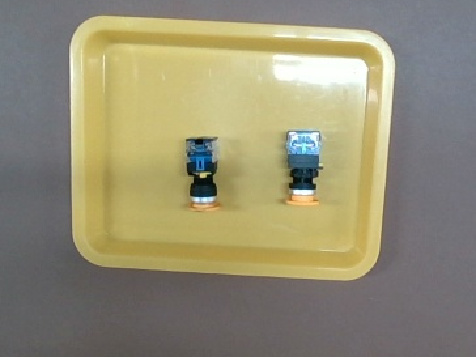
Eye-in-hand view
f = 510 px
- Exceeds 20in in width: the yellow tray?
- no
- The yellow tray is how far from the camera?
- The depth of the yellow tray is 21.4in.
